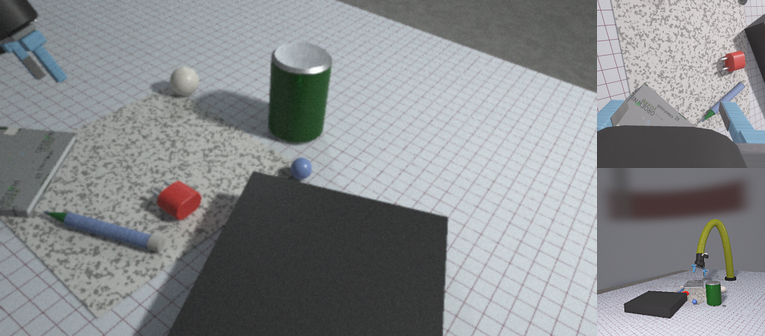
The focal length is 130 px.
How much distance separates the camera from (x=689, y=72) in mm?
230

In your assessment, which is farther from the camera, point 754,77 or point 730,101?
point 754,77

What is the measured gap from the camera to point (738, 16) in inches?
10.41

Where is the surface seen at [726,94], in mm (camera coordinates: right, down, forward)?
(96, 22, 264)

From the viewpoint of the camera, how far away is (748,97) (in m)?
0.298

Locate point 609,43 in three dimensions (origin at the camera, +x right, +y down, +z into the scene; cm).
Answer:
(-10.0, -5.6, 17.8)

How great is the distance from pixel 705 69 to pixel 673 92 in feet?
0.253

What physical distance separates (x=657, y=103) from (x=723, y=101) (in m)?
0.134

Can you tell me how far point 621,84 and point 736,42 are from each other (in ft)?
0.779

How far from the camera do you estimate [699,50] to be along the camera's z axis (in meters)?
0.234

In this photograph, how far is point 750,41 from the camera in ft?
0.914

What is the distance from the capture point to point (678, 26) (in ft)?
0.700

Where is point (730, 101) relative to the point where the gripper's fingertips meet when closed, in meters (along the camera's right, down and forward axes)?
(0.116, 0.019, 0.159)

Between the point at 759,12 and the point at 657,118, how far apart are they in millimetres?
323

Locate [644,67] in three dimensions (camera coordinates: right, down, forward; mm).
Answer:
(-57, -25, 198)

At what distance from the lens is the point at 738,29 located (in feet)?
0.878

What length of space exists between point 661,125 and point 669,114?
2.1cm

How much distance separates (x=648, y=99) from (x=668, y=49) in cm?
8.8

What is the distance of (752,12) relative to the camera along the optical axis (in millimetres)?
282

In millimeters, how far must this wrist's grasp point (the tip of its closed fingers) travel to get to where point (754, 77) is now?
263

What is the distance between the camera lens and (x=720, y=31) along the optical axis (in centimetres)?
24.9
